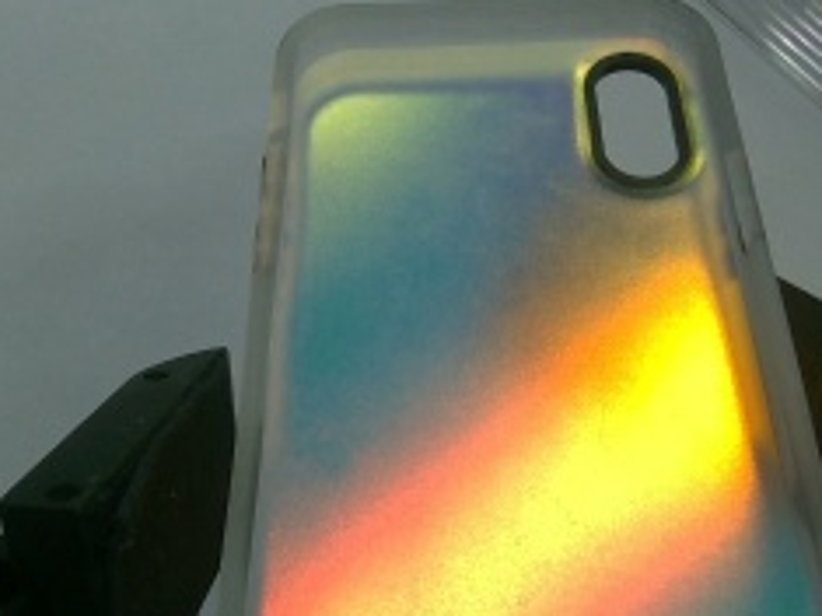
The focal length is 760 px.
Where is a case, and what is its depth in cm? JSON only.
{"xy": [526, 491], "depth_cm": 8.1}
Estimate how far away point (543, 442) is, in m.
0.08
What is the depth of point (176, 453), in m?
0.08
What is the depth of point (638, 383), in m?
0.09
